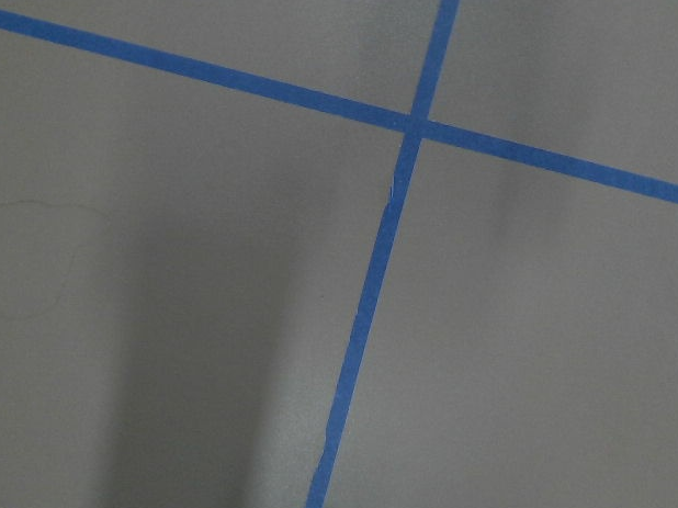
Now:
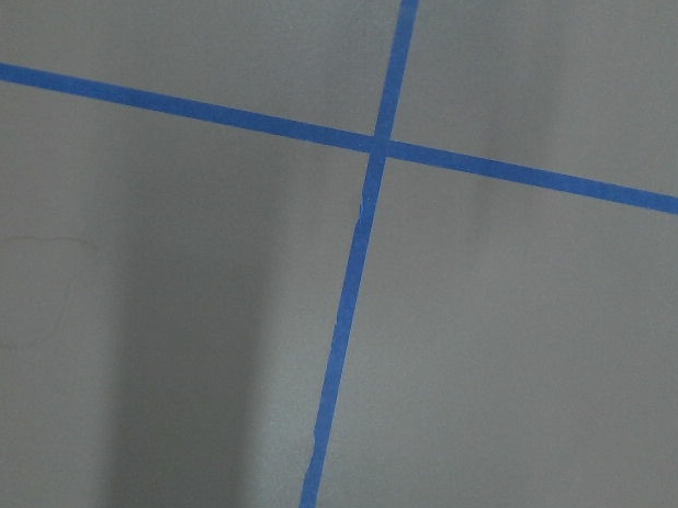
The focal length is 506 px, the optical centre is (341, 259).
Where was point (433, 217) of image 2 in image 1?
[468, 206]
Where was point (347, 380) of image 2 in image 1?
[365, 375]
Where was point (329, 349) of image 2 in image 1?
[348, 340]
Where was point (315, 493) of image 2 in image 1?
[323, 495]
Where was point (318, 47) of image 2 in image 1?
[356, 17]
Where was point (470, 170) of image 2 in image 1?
[510, 157]
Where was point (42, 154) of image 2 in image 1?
[56, 113]
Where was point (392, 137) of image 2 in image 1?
[429, 117]
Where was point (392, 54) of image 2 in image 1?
[434, 28]
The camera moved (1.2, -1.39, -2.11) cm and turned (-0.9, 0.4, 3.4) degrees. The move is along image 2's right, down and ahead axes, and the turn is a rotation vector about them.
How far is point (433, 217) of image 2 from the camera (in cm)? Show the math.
Same point in image 1: (468, 206)
Lens distortion: small
Without the rotation = (468, 206) rotated by (0.9, -0.4, -3.4) degrees = (461, 191)
Disparity in x = 461 − 433 = 28 px
Pixels from centre = 461 − 341 = 120 px
Depth = (focal length × move right − pixels from centre × move ahead) ÷ disparity = (506 × 1.2 − 120 × (-2.11)) ÷ 28 = (607.2 − (-253.2)) ÷ 28 = 860.4 ÷ 28 = 30.7 cm
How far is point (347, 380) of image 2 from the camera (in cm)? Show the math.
Same point in image 1: (365, 375)
Lens distortion: small
Without the rotation = (365, 375) rotated by (0.9, -0.4, -3.4) degrees = (368, 365)
Disparity in x = 368 − 347 = 21 px
Pixels from centre = 368 − 341 = 27 px
Depth = (focal length × move right − pixels from centre × move ahead) ÷ disparity = (506 × 1.2 − 27 × (-2.11)) ÷ 21 = (607.2 − (-56.97)) ÷ 21 = 664.17 ÷ 21 = 31.6 cm
